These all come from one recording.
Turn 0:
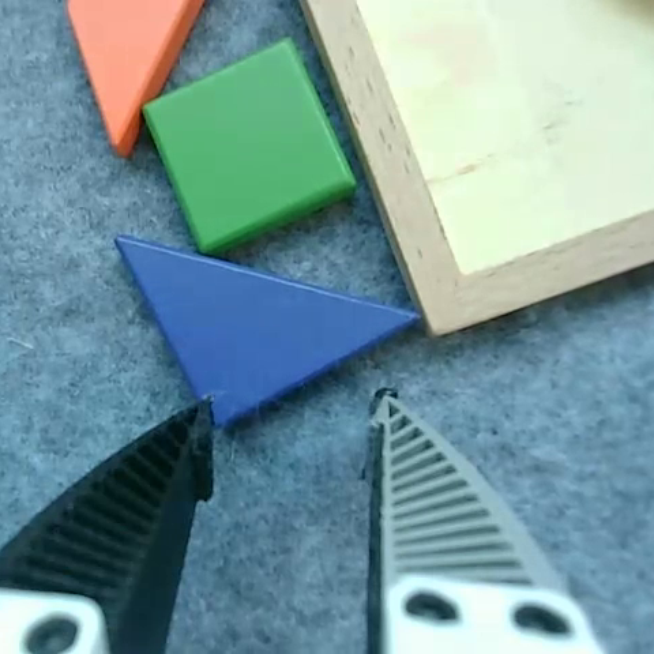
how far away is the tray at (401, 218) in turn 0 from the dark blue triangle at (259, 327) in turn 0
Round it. 4 centimeters.
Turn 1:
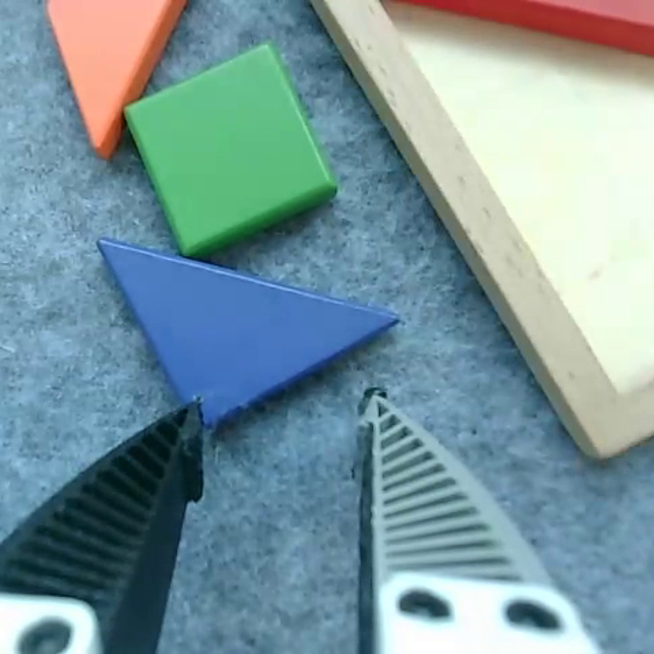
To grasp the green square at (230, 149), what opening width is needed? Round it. 3 centimeters.
